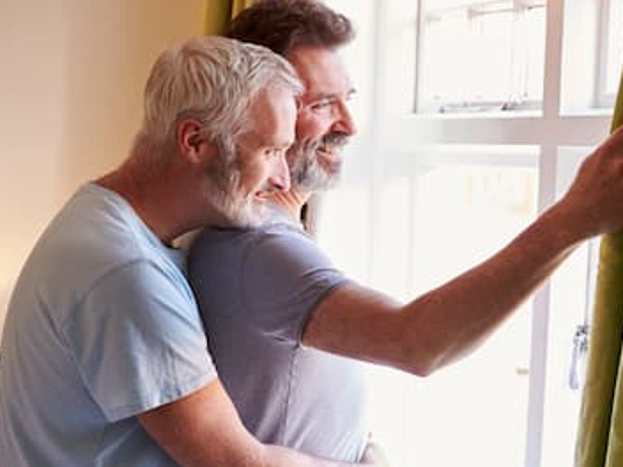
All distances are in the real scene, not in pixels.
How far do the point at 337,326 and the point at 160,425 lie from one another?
0.79 feet

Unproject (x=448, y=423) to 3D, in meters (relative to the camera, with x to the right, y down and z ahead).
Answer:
(0.30, 0.41, 2.60)

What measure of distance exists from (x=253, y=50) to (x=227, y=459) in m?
0.52

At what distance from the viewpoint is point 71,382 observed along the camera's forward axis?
1.46 m

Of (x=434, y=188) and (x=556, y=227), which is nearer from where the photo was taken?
(x=556, y=227)

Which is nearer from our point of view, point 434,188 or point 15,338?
point 15,338

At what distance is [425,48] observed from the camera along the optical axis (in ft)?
8.83

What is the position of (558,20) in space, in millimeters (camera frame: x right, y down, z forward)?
(416, -359, 2080)

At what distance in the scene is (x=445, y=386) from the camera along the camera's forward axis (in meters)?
2.61

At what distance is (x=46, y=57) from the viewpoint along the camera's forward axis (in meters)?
2.94

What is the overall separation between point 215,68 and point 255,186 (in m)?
0.15

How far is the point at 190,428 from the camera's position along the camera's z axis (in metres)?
1.42

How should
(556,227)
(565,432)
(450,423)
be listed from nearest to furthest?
(556,227)
(565,432)
(450,423)

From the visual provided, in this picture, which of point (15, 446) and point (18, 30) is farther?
point (18, 30)

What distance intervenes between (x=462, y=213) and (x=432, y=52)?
0.37m

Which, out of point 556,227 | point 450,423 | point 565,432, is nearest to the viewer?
point 556,227

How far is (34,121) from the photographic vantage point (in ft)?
9.63

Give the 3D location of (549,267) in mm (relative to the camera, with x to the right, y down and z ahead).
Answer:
(266, 39, 1359)

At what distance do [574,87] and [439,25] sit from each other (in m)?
0.60

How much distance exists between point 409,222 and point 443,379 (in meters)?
0.37

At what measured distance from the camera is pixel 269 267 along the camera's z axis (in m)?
1.53

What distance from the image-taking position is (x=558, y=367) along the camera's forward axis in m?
2.15

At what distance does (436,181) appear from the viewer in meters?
2.65
